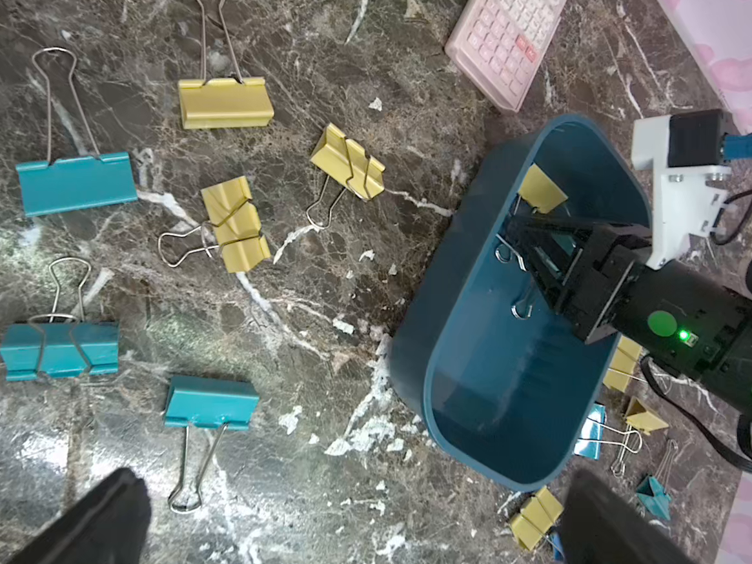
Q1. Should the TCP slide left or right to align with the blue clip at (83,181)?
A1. Easy: left.

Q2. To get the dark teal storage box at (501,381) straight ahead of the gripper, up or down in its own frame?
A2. For pointing at the dark teal storage box at (501,381), the required vertical shift in the gripper's frame is down.

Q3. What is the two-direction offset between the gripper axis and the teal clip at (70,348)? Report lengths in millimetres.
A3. The sideways and vertical offset from the gripper's axis to the teal clip at (70,348) is 142 millimetres left and 54 millimetres down.

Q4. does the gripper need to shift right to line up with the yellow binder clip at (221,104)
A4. nope

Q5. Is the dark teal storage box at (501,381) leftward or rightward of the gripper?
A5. From what I can see, right.

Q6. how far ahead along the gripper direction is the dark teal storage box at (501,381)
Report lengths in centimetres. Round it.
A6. 23 centimetres ahead.

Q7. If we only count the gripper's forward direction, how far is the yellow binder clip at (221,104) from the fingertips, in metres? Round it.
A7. 0.20 metres ahead.

